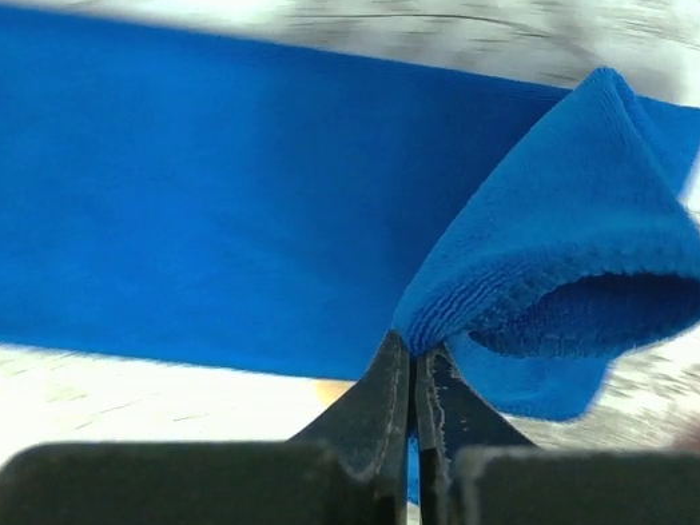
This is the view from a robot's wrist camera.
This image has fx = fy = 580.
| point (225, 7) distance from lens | 23cm |
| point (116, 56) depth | 24cm |
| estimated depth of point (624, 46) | 23cm |
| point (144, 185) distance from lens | 25cm |
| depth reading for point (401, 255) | 27cm |
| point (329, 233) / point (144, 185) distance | 8cm |
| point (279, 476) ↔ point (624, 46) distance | 25cm |
